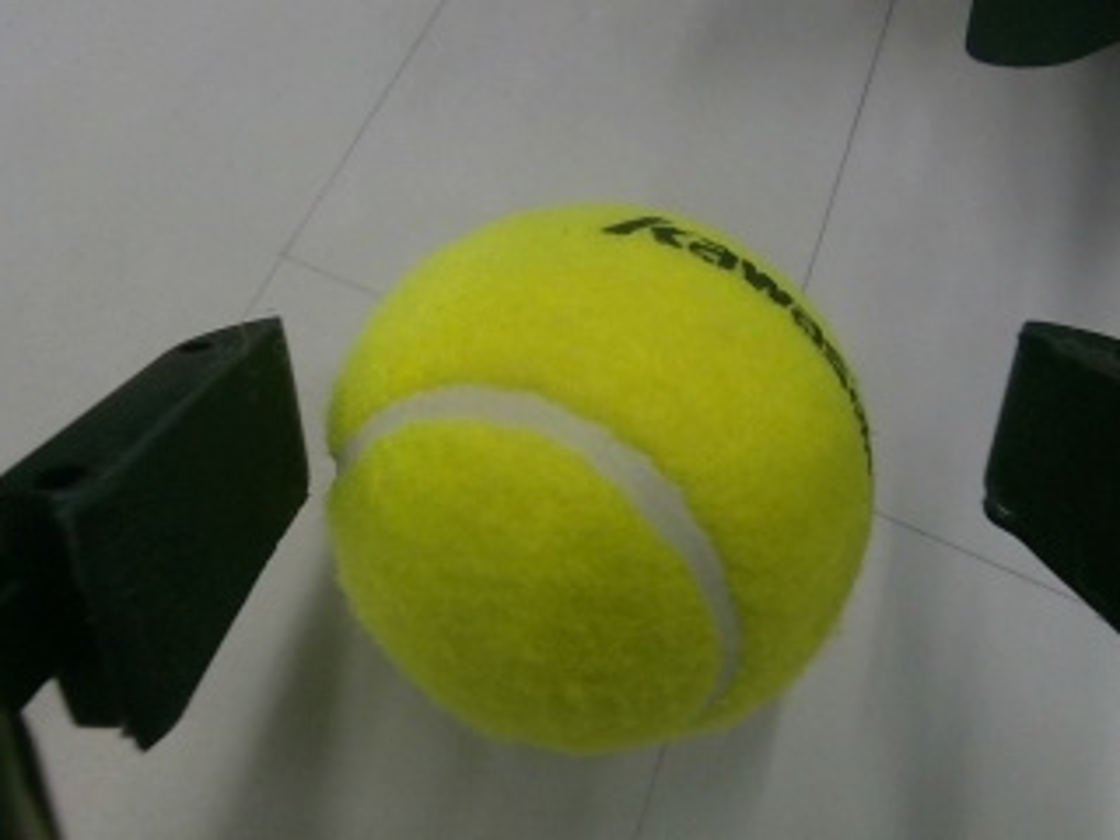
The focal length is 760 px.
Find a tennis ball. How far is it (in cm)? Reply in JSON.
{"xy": [600, 502], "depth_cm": 6.7}
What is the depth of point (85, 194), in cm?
13.2
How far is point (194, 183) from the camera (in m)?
0.14
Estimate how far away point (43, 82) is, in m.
0.14
